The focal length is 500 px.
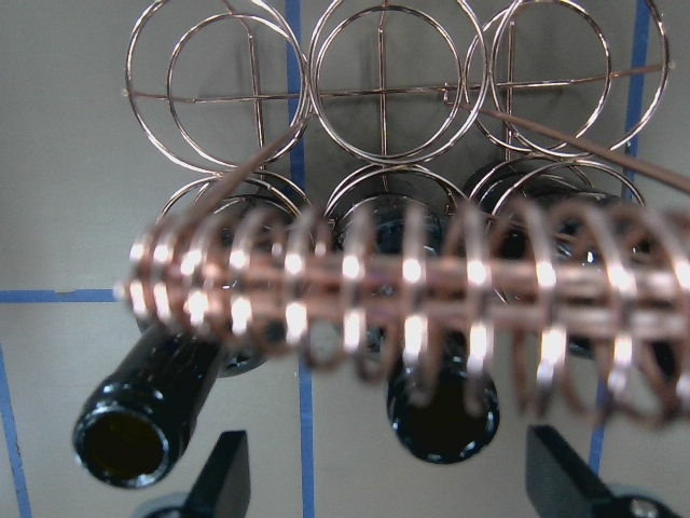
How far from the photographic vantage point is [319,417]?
15.87 inches

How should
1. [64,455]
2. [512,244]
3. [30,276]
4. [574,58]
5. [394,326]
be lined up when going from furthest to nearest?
[64,455], [30,276], [574,58], [512,244], [394,326]

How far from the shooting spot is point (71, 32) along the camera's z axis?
338mm

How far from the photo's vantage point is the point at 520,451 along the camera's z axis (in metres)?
0.41

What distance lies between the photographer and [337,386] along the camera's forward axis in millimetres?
397

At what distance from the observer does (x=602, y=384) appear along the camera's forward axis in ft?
1.29

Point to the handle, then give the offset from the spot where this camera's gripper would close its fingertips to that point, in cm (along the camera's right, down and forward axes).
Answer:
(377, 281), offset (-0.3, -5.3, -1.7)

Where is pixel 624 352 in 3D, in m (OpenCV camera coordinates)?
(0.084, 0.030, 0.153)

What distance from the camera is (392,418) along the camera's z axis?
0.12 meters

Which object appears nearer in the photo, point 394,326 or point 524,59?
point 394,326

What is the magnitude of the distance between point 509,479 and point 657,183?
0.26 metres

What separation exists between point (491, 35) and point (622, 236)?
19.1cm

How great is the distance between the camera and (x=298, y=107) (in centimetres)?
34.3

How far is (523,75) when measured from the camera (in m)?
0.34

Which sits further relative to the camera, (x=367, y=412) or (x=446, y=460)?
(x=367, y=412)

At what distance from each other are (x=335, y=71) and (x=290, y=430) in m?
0.28

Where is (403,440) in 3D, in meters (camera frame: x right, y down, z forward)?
(0.013, 0.046, 0.123)

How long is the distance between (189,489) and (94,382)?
121mm
